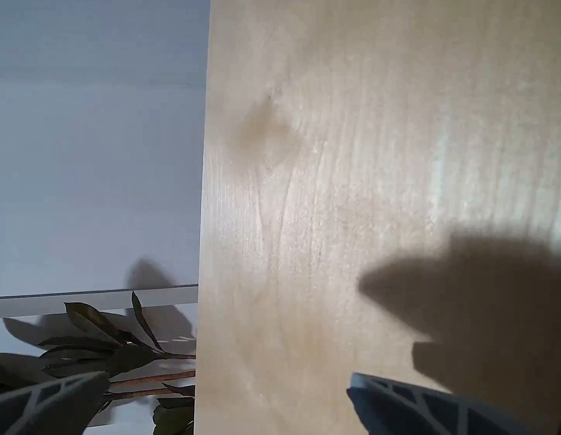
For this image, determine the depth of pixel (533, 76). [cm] 9.6cm
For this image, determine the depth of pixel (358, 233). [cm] 16.2cm
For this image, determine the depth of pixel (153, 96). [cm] 139.4cm
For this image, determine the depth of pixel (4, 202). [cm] 121.9cm
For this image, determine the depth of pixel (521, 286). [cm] 9.9cm
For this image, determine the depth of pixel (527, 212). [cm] 9.8cm
